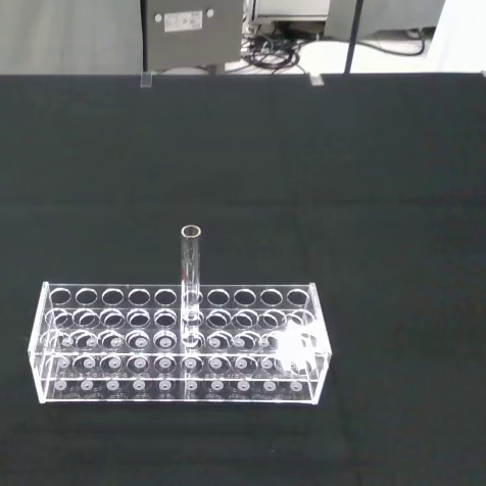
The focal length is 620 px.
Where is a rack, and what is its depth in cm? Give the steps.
Pixel: (180, 348)
Opposite edges: (36, 314), (322, 315)
Apparent size = √((322 - 36)² + (315 - 314)²) = 286 px
Physical size ≈ 24.8 cm
Distance from the camera = focal length × physical size / apparent size = 620 × 24.8 / 286 = 53.8 cm
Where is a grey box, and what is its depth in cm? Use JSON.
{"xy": [193, 27], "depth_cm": 204.5}
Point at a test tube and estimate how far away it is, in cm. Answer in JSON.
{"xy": [191, 266], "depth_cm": 52.3}
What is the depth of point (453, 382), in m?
0.58
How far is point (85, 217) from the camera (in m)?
0.75
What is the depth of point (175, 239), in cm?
72.7
